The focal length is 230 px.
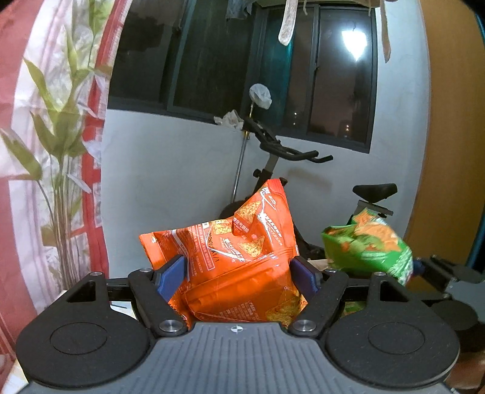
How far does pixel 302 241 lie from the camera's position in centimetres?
118.0

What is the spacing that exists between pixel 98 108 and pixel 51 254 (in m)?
0.418

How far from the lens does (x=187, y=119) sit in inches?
47.46

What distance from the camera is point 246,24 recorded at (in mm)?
1451

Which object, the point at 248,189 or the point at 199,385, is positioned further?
the point at 248,189

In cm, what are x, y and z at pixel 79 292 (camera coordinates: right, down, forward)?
(-6.5, 3.6, 7.3)

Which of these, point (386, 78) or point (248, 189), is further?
point (248, 189)

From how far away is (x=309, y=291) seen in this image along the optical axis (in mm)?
107

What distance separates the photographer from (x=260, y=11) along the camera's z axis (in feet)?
4.716

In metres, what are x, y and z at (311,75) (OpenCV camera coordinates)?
(0.553, -0.964, 1.414)

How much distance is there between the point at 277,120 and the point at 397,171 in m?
0.962

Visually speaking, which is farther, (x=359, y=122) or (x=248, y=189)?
(x=248, y=189)

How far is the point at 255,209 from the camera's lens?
5.88 inches

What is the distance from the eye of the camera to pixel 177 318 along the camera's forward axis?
6.4cm

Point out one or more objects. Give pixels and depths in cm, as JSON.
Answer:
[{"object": "orange snack bag", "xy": [233, 261], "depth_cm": 13.1}]

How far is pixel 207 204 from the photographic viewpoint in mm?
1519

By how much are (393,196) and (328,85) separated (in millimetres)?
877

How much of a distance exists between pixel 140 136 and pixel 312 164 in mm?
1035
